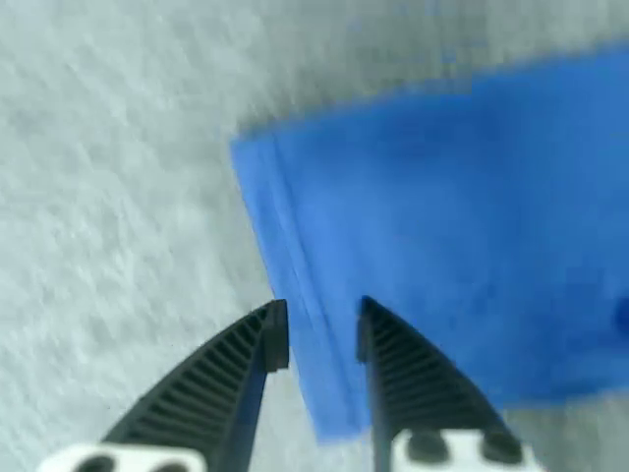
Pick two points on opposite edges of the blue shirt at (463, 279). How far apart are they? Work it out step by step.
Real size ≈ 13.6 cm
Edge pixels: (426, 86), (486, 394)
Size in pixels = √((486 − 426)² + (394 − 86)²) = 314 px
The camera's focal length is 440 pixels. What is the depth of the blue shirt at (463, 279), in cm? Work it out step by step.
Distance = focal length × real size / size in pixels = 440 × 13.6 / 314 = 19.1 cm
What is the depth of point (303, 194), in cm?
18.5
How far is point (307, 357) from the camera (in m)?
0.203
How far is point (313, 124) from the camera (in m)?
0.179
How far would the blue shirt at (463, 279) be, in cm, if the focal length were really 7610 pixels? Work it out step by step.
Distance = focal length × real size / size in pixels = 7610 × 13.6 / 314 = 329.6 cm
